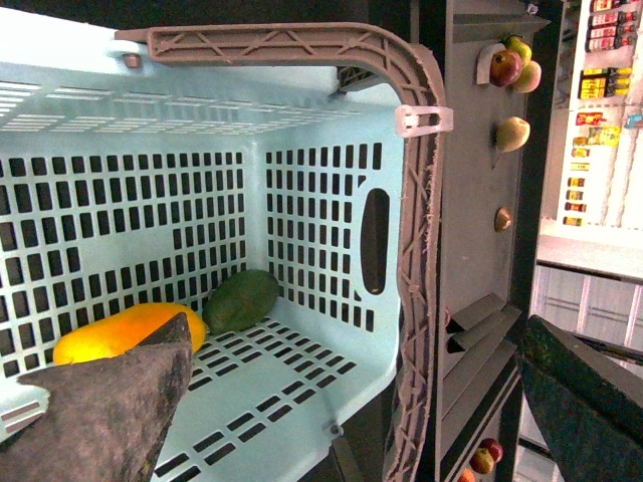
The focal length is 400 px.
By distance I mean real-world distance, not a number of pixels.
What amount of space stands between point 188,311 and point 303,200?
0.163m

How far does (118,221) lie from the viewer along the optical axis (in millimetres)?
358

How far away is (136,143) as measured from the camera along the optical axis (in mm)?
358

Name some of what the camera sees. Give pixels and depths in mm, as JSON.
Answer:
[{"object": "mango", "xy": [121, 331], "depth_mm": 341}, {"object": "basket", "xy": [322, 192], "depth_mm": 415}, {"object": "avocado", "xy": [241, 298], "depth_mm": 429}, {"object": "brown handle", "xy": [418, 201], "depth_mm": 156}]

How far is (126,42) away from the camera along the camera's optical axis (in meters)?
0.154

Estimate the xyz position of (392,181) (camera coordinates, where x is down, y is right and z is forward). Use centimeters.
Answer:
(-5.9, 6.5, 36.3)

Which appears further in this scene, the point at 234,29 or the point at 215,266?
the point at 215,266

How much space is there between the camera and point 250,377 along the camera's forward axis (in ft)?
1.256

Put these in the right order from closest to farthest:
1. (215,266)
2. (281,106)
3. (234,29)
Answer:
(234,29)
(281,106)
(215,266)

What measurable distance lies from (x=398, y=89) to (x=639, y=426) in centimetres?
12.4

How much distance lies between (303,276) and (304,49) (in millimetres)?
326

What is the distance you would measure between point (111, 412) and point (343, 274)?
14.15 inches

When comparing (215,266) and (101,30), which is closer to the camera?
(101,30)

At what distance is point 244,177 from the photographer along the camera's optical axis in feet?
1.482

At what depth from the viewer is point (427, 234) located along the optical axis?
0.526 ft

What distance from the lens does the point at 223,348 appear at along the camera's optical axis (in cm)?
41.8

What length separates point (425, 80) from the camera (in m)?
0.151

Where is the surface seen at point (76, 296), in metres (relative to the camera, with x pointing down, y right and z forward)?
(0.043, -0.210, 0.343)
